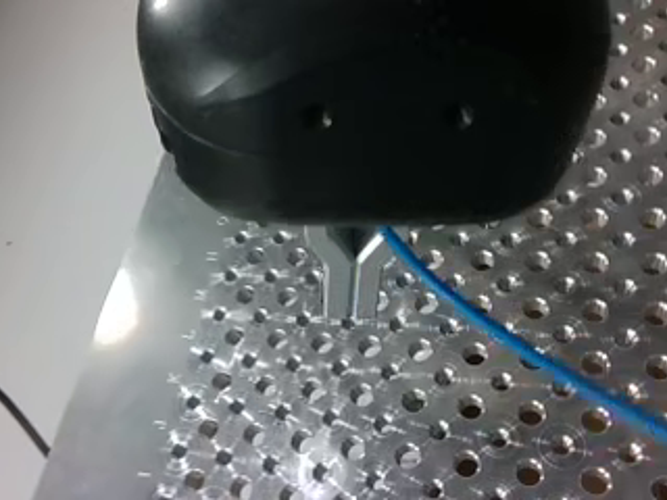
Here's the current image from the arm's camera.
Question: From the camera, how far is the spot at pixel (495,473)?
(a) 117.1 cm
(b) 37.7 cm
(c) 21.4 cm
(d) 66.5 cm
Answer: c

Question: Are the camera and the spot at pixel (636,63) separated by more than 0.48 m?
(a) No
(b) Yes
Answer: a

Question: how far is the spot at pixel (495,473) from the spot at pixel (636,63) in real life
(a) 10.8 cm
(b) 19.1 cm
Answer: b

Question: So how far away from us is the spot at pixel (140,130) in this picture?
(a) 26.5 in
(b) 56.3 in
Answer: b

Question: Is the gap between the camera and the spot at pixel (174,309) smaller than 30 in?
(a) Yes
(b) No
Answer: a

